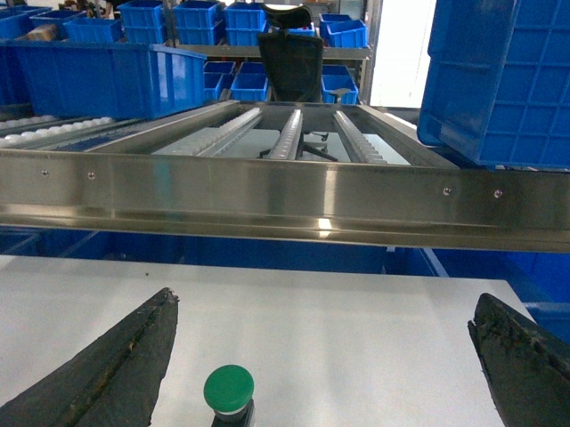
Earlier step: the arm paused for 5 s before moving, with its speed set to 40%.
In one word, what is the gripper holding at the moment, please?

Nothing

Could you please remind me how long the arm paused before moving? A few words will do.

It paused for 5 s.

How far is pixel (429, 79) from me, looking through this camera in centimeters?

46.6 cm.

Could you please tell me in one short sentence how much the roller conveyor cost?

I'm sorry, but the photo can't show what the conveyor cost.

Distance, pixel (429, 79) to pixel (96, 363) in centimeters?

50.0 cm.

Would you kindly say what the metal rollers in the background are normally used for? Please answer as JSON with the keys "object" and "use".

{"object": "metal rollers", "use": "moving items along a conveyor"}

